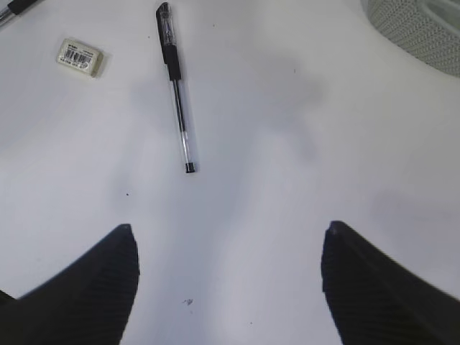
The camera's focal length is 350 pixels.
[request] the depth at the eraser near (80, 57)?
[reply] From the viewpoint of this photo, the eraser near (80, 57) is 30.7 cm away.
[request] left/right + up/down from the gripper's centerline to the eraser near (80, 57)
[reply] The in-plane displacement between the gripper axis and the eraser near (80, 57) amounts to 12.4 cm left and 2.6 cm up.
